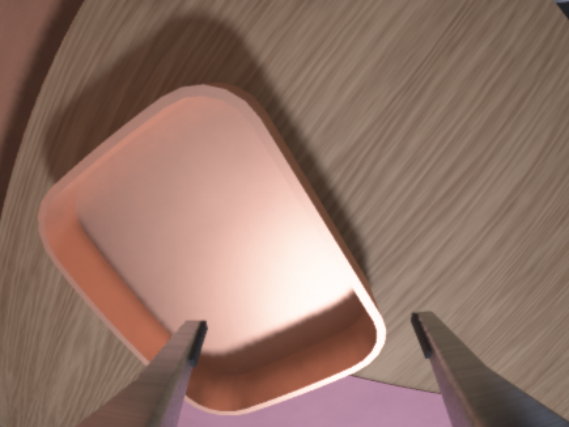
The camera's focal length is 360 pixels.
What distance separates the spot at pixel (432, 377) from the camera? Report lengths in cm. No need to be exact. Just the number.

31

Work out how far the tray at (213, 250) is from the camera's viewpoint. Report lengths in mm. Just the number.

248

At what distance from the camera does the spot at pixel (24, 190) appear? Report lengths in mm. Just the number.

236

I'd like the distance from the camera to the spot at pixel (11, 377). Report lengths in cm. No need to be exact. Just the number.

33

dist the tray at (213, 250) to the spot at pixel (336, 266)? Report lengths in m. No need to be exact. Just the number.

0.09

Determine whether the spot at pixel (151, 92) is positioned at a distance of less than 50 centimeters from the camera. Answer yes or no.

yes

